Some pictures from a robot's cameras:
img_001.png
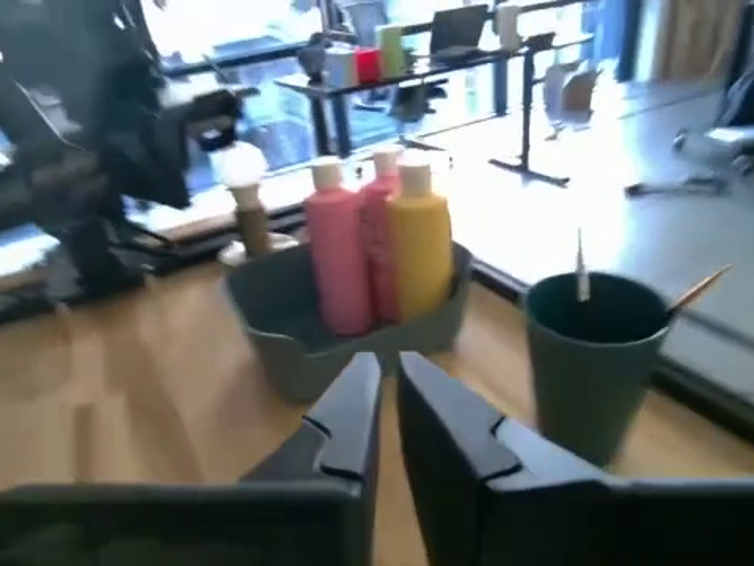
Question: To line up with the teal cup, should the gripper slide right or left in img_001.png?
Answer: Right.

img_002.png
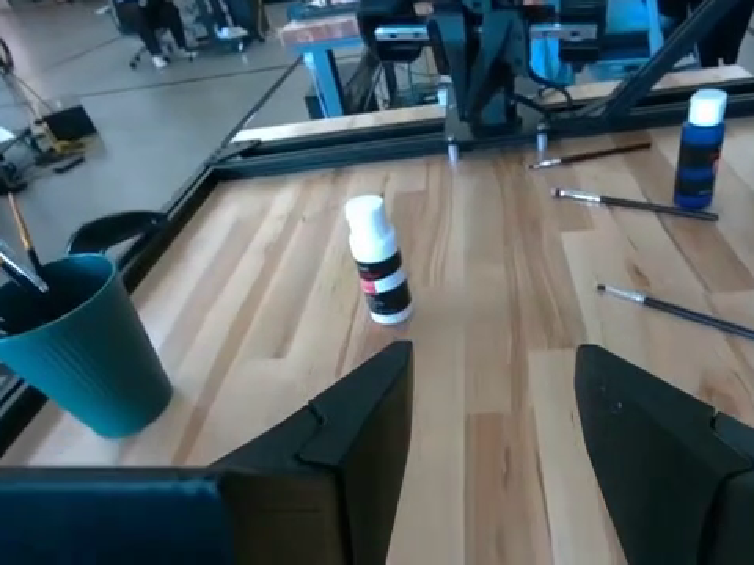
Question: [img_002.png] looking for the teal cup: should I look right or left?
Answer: Left.

